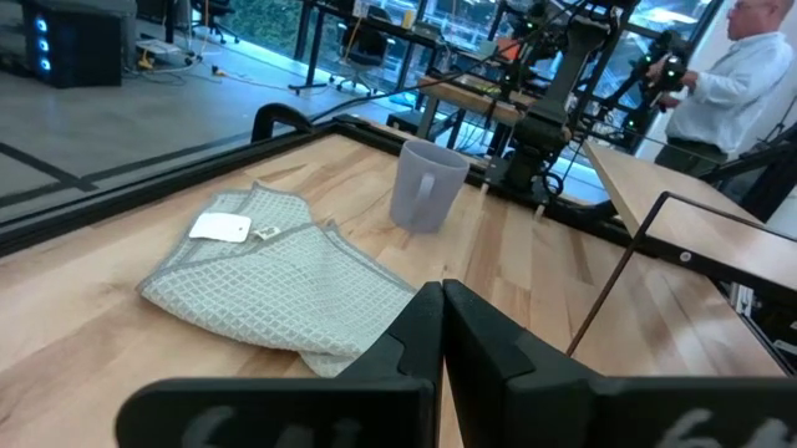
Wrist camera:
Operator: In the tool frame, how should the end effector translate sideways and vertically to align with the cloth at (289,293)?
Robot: You'd move 9.8 cm left and 9.9 cm down.
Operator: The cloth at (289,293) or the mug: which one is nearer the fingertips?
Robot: The cloth, it's closer.
